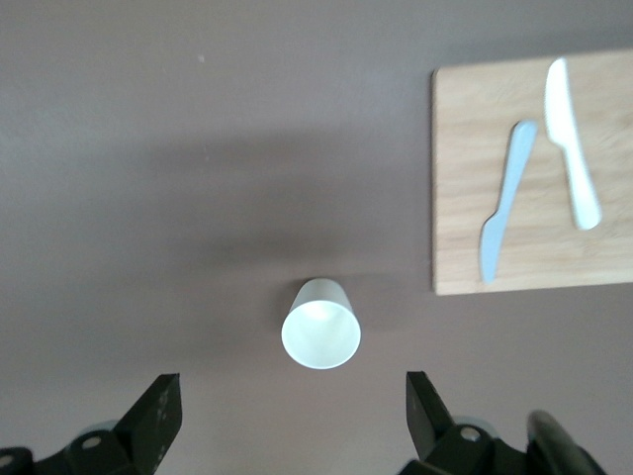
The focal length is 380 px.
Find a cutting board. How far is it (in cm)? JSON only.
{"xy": [480, 99], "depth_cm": 37.0}
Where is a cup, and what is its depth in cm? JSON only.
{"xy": [330, 317], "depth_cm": 44.5}
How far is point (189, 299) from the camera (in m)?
0.452
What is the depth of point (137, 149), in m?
0.402
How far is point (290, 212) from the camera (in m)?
0.419
